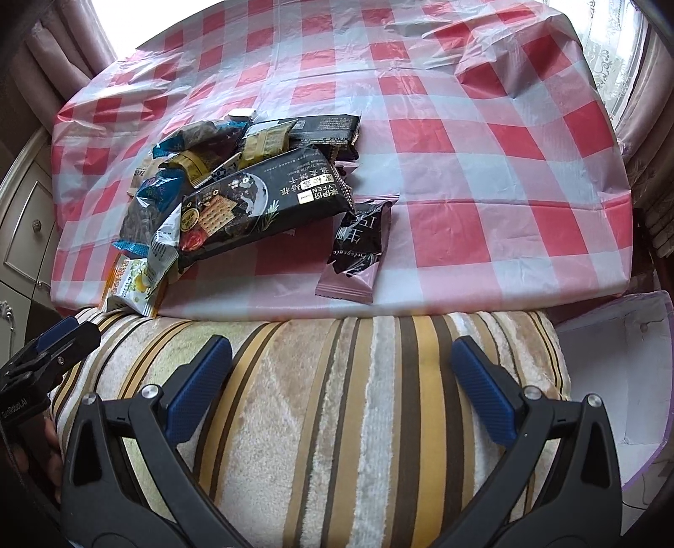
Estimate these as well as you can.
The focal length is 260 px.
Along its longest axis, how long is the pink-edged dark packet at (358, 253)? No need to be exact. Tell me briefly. close to 7 centimeters
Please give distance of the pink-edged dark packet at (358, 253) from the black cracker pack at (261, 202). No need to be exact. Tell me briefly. Estimated: 7 centimeters.
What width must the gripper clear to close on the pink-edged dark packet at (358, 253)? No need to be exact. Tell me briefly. Somewhere near 3 centimeters.
